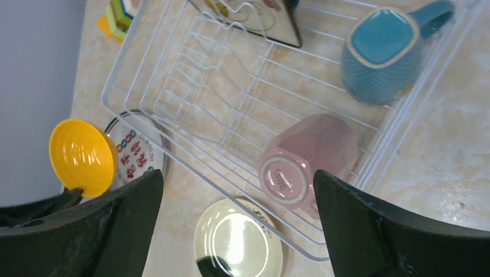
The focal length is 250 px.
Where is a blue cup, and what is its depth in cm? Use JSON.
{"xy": [383, 46], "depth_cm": 20.8}
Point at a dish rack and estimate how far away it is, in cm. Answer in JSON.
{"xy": [229, 86], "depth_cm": 43.0}
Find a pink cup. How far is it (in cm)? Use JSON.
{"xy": [315, 146], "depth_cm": 23.2}
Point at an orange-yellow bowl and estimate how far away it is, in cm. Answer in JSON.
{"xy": [82, 148], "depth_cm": 39.4}
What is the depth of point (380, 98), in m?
0.265
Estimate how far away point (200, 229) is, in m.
0.409
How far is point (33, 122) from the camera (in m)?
0.621
